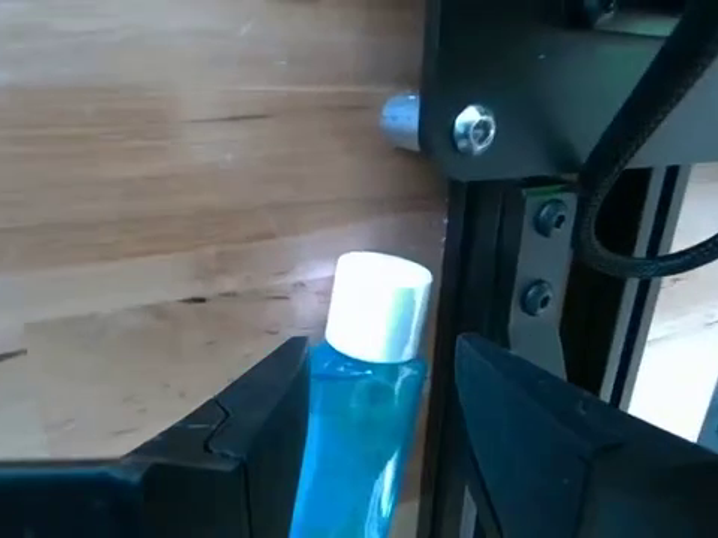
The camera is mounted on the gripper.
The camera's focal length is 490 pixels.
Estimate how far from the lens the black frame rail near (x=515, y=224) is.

The camera is 11.0 centimeters from the black frame rail near (x=515, y=224).

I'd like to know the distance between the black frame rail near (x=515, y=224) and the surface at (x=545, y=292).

~1.9 centimeters

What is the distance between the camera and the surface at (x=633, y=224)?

The camera is 13.7 centimeters from the surface at (x=633, y=224).

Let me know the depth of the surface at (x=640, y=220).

Estimated at 13.6 centimeters.

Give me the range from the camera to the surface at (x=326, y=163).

It's roughly 11.5 centimeters from the lens.

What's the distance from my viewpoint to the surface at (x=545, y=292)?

11.6 centimeters from the camera.

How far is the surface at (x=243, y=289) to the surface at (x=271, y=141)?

About 3.5 centimeters, straight-line.

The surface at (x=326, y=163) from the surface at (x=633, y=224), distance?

It's about 8.8 centimeters.

